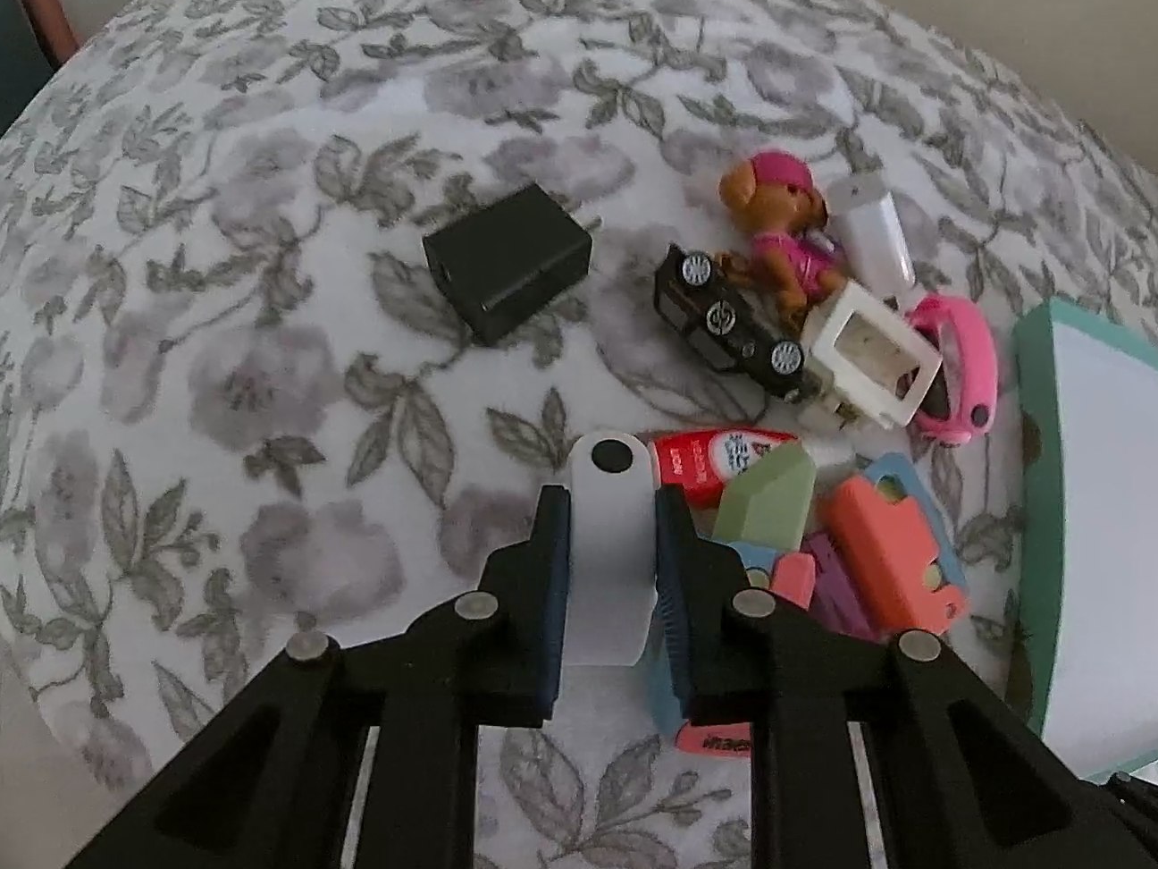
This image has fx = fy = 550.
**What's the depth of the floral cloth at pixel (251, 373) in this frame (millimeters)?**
191 millimeters

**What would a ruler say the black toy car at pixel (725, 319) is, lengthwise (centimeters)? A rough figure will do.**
7 centimeters

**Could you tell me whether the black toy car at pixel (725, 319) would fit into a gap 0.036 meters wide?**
Yes

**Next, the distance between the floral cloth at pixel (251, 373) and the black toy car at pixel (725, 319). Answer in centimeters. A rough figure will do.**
19 centimeters

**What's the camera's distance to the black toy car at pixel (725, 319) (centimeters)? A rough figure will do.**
18 centimeters

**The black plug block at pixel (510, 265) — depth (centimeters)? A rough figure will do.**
19 centimeters

